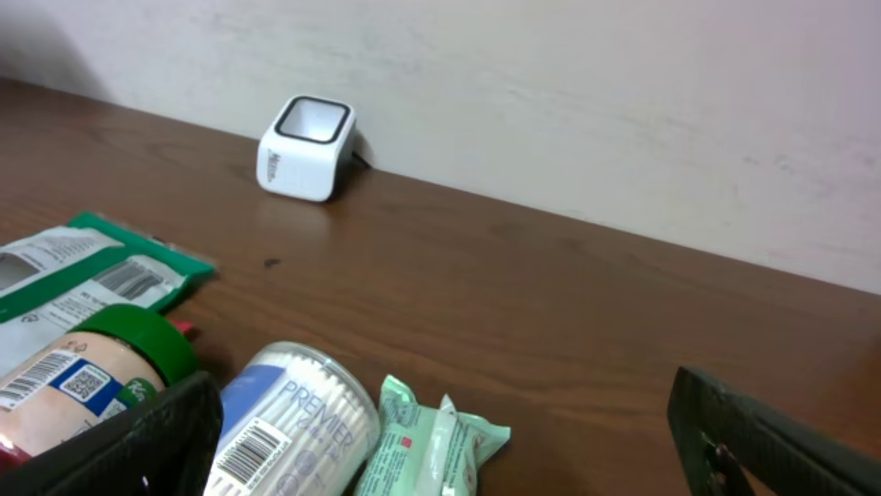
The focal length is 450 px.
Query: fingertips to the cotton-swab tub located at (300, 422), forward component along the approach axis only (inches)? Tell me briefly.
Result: Around 2.8 inches forward.
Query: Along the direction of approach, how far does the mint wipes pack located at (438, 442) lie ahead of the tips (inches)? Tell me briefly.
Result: Close to 4.0 inches.
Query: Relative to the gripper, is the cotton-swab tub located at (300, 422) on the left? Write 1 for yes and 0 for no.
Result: 1
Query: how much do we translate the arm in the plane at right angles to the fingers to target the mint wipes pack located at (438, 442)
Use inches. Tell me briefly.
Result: Shift it 0.0 inches to the right and 4.9 inches down.
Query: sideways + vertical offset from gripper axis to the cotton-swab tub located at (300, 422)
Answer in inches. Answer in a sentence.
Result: The gripper should go 2.3 inches to the left and 3.1 inches down.
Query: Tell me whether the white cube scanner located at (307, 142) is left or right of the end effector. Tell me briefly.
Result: My answer: left.
